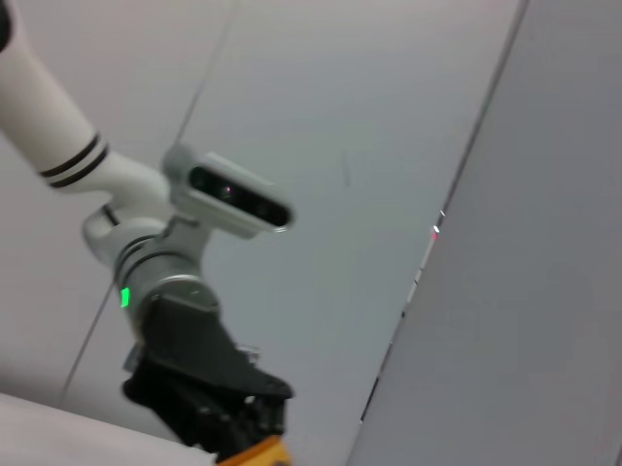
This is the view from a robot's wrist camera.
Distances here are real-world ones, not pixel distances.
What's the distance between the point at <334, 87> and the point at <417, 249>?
0.285 m
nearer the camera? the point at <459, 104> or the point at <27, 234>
the point at <27, 234>
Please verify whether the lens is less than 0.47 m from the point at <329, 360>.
no
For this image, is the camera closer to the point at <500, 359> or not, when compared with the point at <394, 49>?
yes
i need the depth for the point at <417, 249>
0.943 m
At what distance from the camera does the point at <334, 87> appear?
0.869 m
